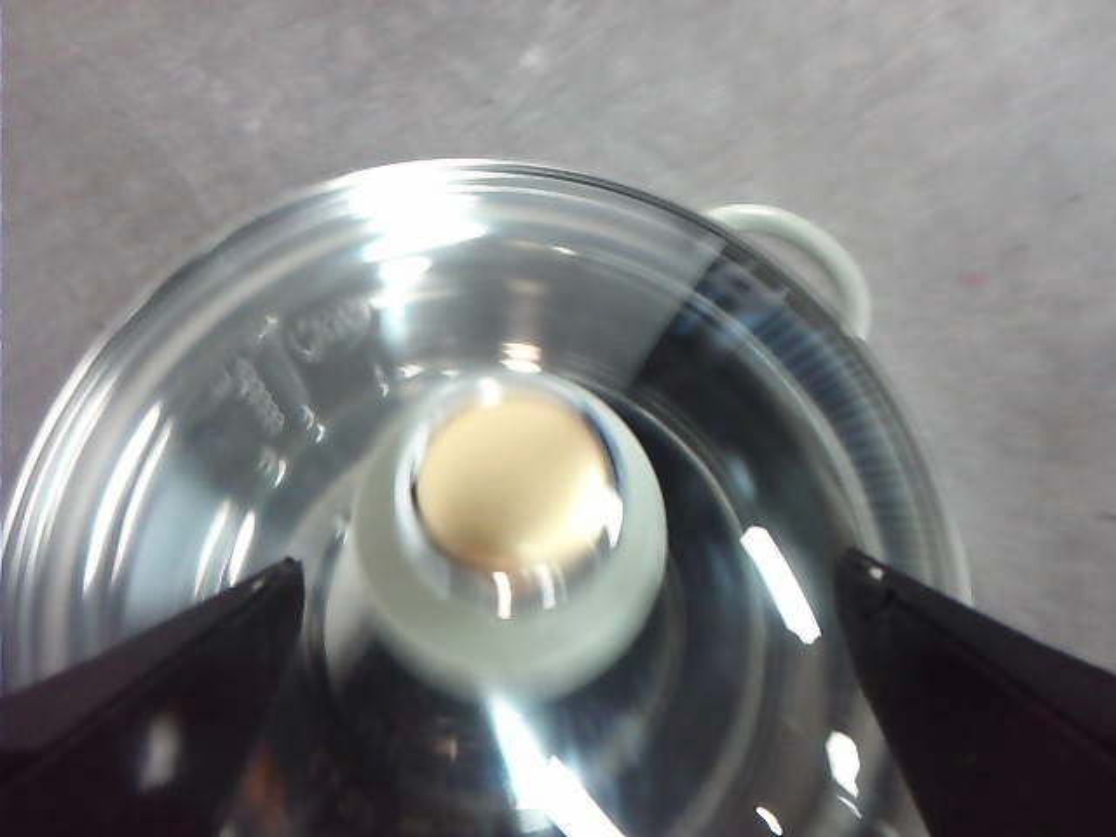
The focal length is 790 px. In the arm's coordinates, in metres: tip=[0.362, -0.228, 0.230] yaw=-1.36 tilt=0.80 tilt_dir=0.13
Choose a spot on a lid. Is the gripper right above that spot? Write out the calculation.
Lid: pixel (473, 506)
Where the gripper would land: (556, 628)
Offset right in the picture: about -0.017 m
Offset up in the picture: about 0.020 m
Picture right, in the arm's axes = (cos(yaw), sin(yaw)) = (cos(-1.36), sin(-1.36)) = (0.209, -0.978)
Picture up, in the arm's axes = (-sin(yaw), cos(yaw)) = (0.978, 0.209)
Move = offset right * picture right + offset up * picture up = -0.017 * (0.209, -0.978) + 0.020 * (0.978, 0.209) = (0.016, 0.021) m
Goal = tip + move = (0.362, -0.228) + (0.016, 0.021) = (0.378, -0.207) m
Length of the move = sqrt(0.016^2 + 0.021^2) = 0.026 m
Lined up (within 0.02 m)? 0.026 >= 0.02, so no
